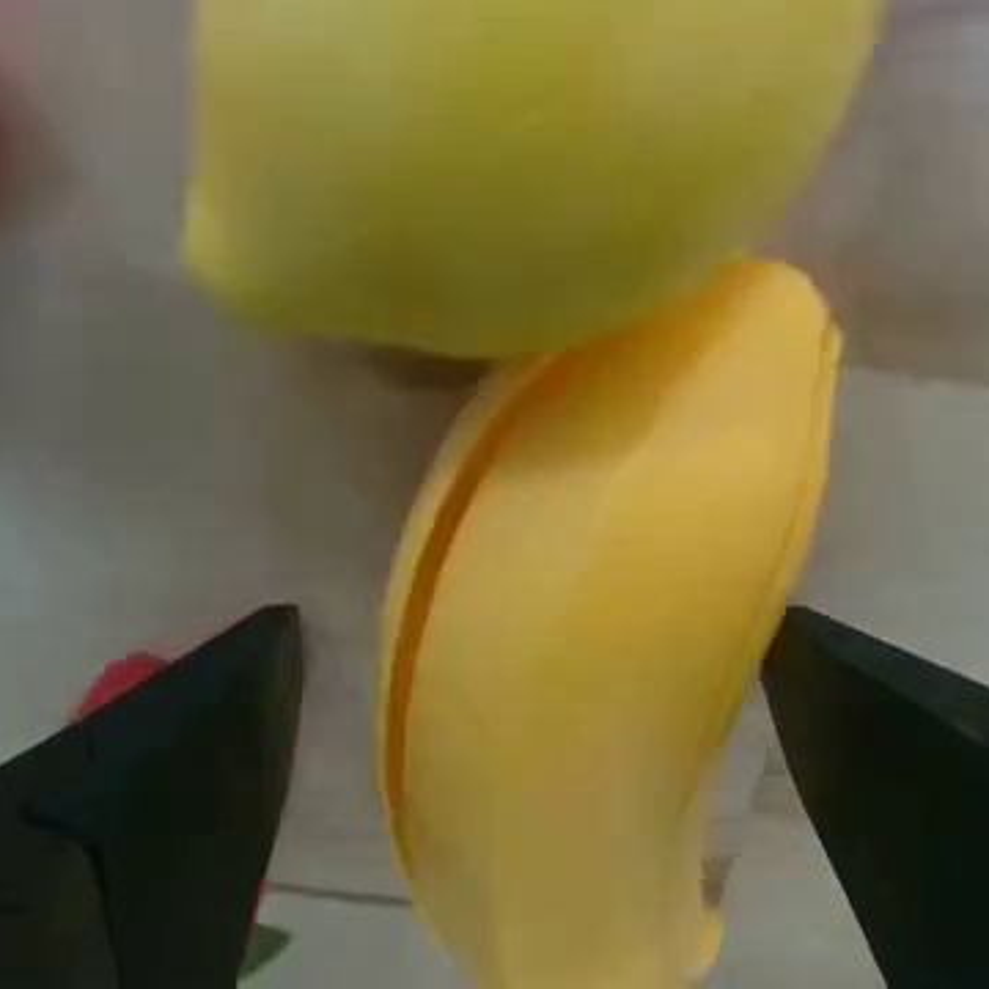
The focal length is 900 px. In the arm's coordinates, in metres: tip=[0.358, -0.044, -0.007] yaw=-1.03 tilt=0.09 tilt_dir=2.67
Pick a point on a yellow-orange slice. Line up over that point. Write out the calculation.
Yellow-orange slice: at (592, 685)
Going straight down, the gripper lands at: (560, 648)
Gap right in the picture ≈ 0.002 m
Gap up in the picture ≈ 0.014 m, ignoring height (the point only appears below the landing spot because of the viewpoint)
Picture right, in the arm's axes = (cos(yaw), sin(yaw)) = (cos(-1.03), sin(-1.03)) = (0.515, -0.857)
Picture up, in the arm's axes = (-sin(yaw), cos(yaw)) = (0.857, 0.515)
Move = gap right × picture right + gap up × picture up = 0.002 × (0.515, -0.857) + 0.014 × (0.857, 0.515) = (0.013, 0.005) m
Target = tip + move = (0.358, -0.044) + (0.013, 0.005) = (0.371, -0.039) m
Length of the move = √(0.013² + 0.005²) = 0.014 m
Lined up already (within 0.02 m)? 0.014 < 0.02, so yes
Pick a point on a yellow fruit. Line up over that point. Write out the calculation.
Yellow fruit: at (506, 166)
Going straight down, the gripper lands at: (560, 648)
Gap right in the picture ≈ -0.006 m
Gap up in the picture ≈ 0.056 m
Picture right, in the arm's axes = (cos(yaw), sin(yaw)) = (cos(-1.03), sin(-1.03)) = (0.515, -0.857)
Picture up, in the arm's axes = (-sin(yaw), cos(yaw)) = (0.857, 0.515)
Move = gap right × picture right + gap up × picture up = -0.006 × (0.515, -0.857) + 0.056 × (0.857, 0.515) = (0.045, 0.034) m
Target = tip + move = (0.358, -0.044) + (0.045, 0.034) = (0.403, -0.010) m
Length of the move = √(0.045² + 0.034²) = 0.056 m
Lined up already (within 0.02 m)? 0.056 ≥ 0.02, so no
